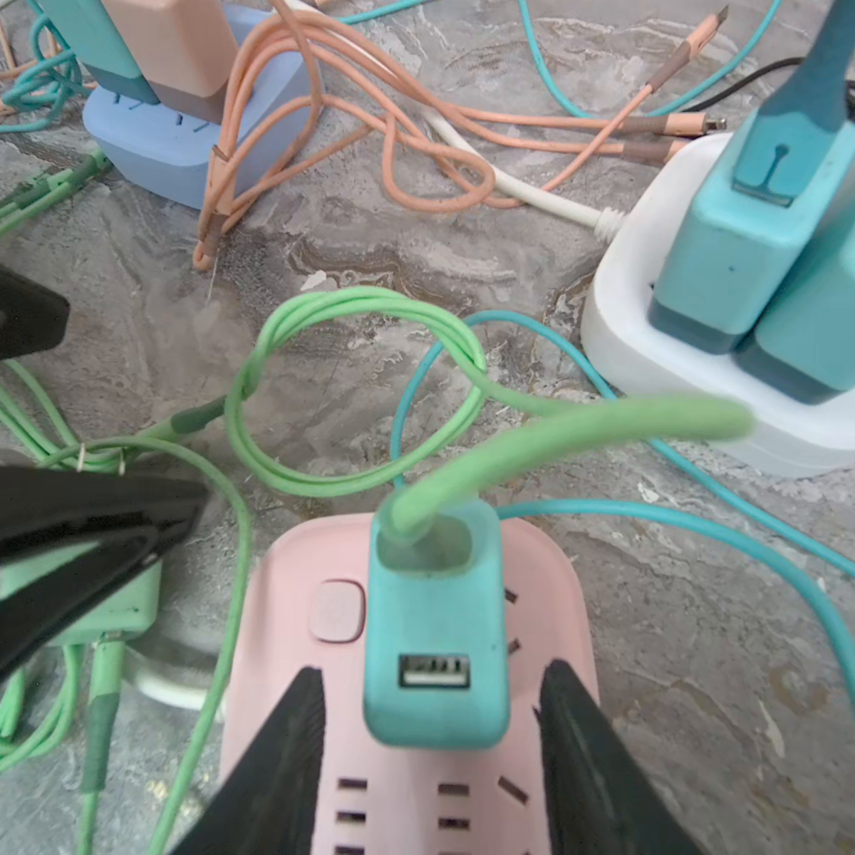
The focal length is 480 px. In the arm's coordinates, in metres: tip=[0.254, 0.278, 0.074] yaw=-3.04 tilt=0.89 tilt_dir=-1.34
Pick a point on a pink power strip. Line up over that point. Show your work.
Pink power strip: at (555, 615)
Where the gripper would land: (415, 690)
Offset right in the image: about 0.032 m
Offset up in the image: about 0.014 m
Image right, in the arm's axes = (cos(yaw), sin(yaw)) = (cos(-3.04), sin(-3.04)) = (-0.995, -0.101)
Image up, in the arm's axes = (-sin(yaw), cos(yaw)) = (0.101, -0.995)
Move = offset right * image right + offset up * image up = 0.032 * (-0.995, -0.101) + 0.014 * (0.101, -0.995) = (-0.030, -0.017) m
New position = tip + move = (0.254, 0.278) + (-0.030, -0.017) = (0.224, 0.261) m
Length of the move = sqrt((-0.030)^2 + (-0.017)^2) = 0.034 m
Lined up to begin with (within 0.02 m)? 0.034 >= 0.02, so no
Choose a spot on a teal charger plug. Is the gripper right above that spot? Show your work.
Teal charger plug: at (437, 615)
Where the gripper would land: (415, 690)
Offset right in the image: about 0.006 m
Offset up in the image: about 0.012 m
Image right, in the arm's axes = (cos(yaw), sin(yaw)) = (cos(-3.04), sin(-3.04)) = (-0.995, -0.101)
Image up, in the arm's axes = (-sin(yaw), cos(yaw)) = (0.101, -0.995)
Move = offset right * image right + offset up * image up = 0.006 * (-0.995, -0.101) + 0.012 * (0.101, -0.995) = (-0.005, -0.013) m
New position = tip + move = (0.254, 0.278) + (-0.005, -0.013) = (0.249, 0.265) m
Length of the move = sqrt((-0.005)^2 + (-0.013)^2) = 0.014 m
Lined up (within 0.02 m)? 0.014 < 0.02, so yes
